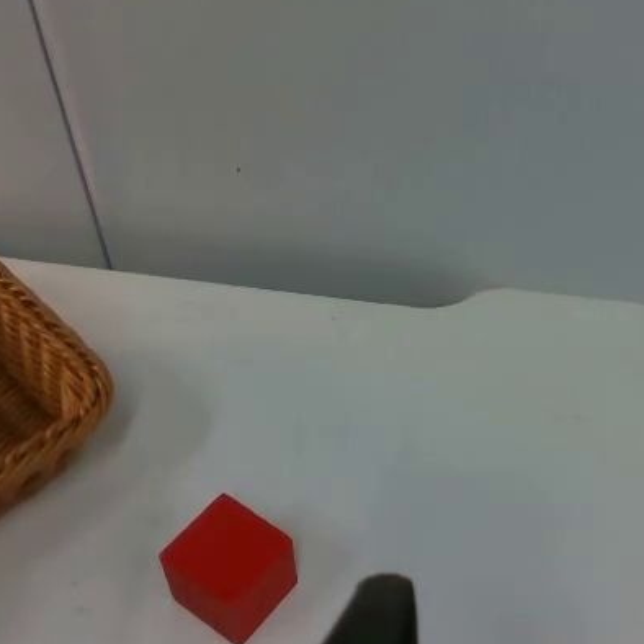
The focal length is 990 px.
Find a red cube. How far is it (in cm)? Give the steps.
Location: (228, 566)
Opposite edges: (187, 528), (275, 606)
Apparent size = sqrt((275 - 187)^2 + (606 - 528)^2) = 118 px
Actual size ≈ 6.4 cm
Distance = focal length * actual size / apparent size = 990 * 6.4 / 118 = 53.7 cm
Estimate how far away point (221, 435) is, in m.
0.624
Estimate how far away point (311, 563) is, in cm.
56.7
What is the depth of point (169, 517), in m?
0.583
